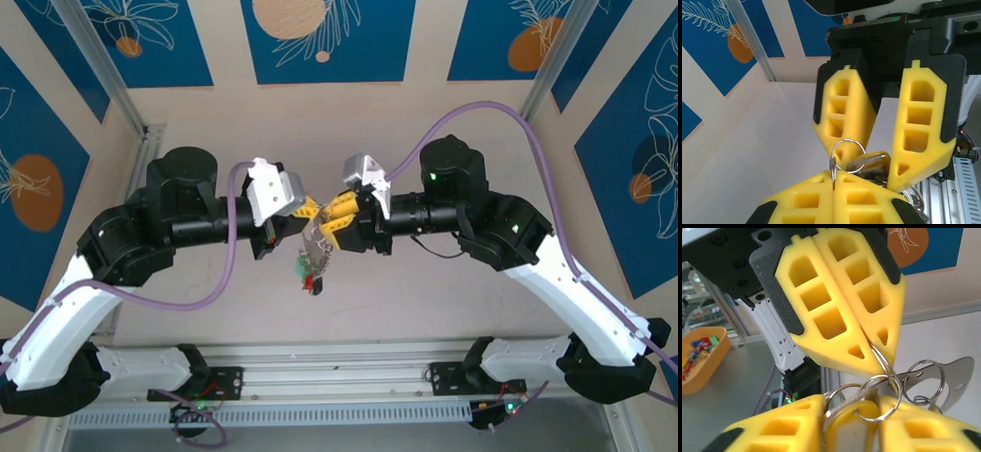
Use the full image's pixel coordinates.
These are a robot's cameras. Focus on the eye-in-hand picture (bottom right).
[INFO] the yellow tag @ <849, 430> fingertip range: 1.1cm.
